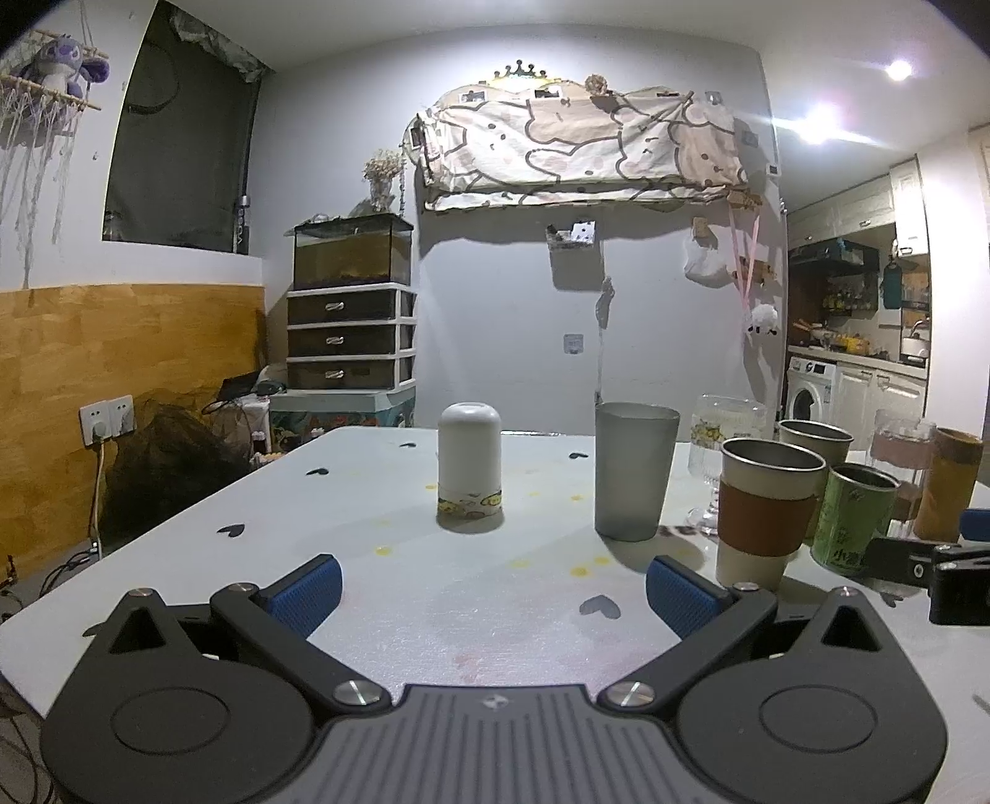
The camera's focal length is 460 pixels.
To grasp the upside-down cup at (469, 467), the gripper must open about 6.1 cm.
From where the picture was taken, the tabletop at (186, 532) is about 38.0 cm away.
The actual length of the upside-down cup at (469, 467) is close to 11.2 cm.
The distance from the camera to the tumbler at (633, 470) is 37.7 cm.
